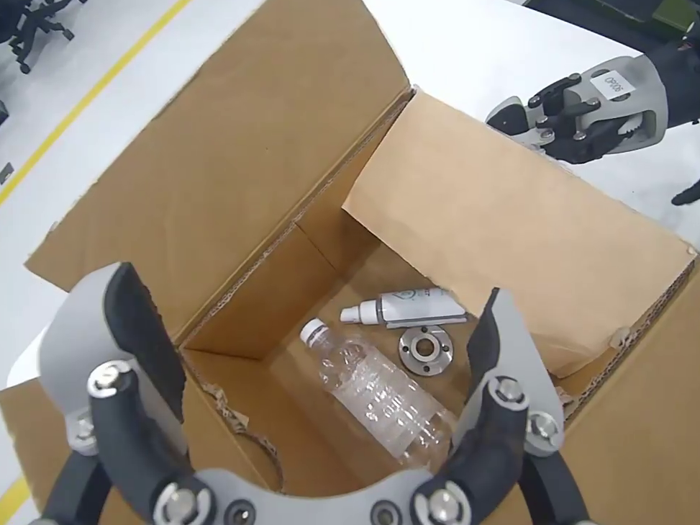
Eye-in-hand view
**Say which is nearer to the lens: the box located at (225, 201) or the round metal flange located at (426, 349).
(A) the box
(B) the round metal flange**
(A)

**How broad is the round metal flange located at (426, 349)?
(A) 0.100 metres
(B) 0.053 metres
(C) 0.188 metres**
(B)

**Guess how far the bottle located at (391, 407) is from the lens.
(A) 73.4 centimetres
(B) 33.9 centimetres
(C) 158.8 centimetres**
(B)

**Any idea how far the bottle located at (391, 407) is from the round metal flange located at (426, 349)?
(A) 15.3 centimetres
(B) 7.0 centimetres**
(B)

